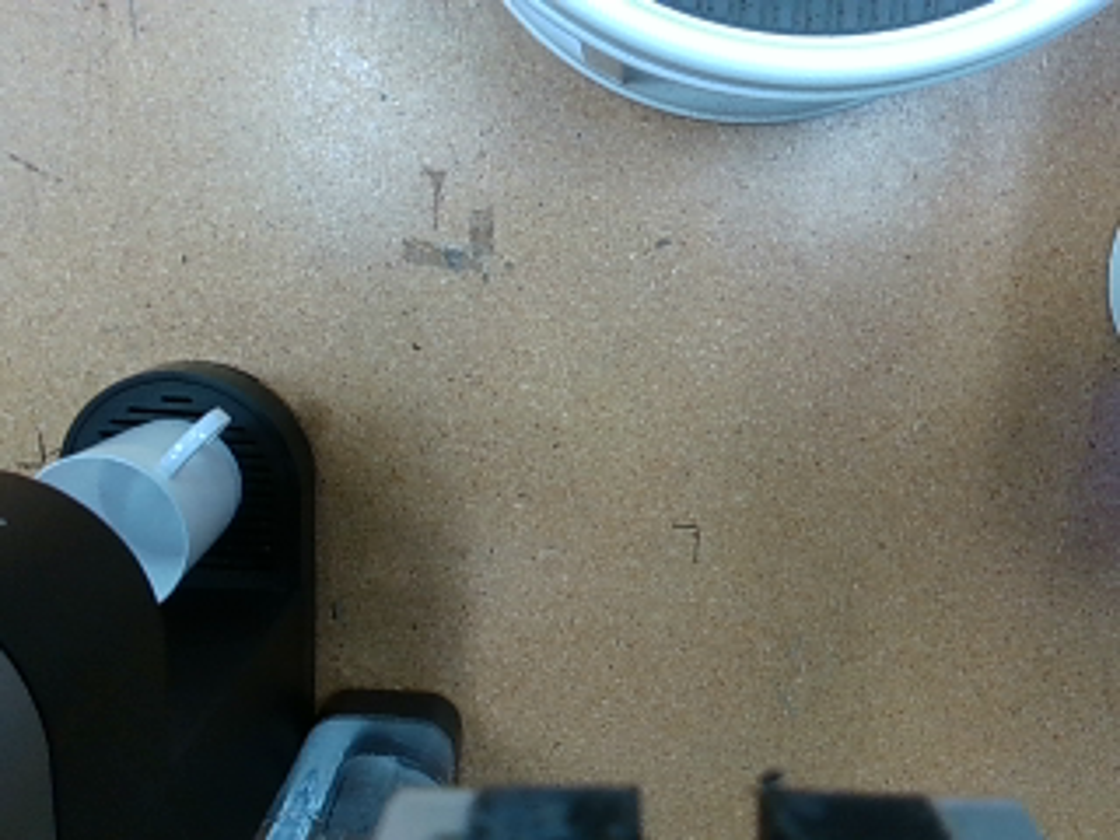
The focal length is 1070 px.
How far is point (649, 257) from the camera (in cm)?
52.7
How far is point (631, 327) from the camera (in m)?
0.534
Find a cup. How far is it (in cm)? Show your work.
Position in the image: (162, 481)
Endpoints: (121, 434), (218, 534)
Size in pixels = √((218 - 121)² + (534 - 434)²) = 139 px
Actual size ≈ 6.2 cm
Depth = focal length · actual size / size in pixels = 1070 · 6.2 / 139 = 47.7 cm
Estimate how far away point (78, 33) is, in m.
0.509
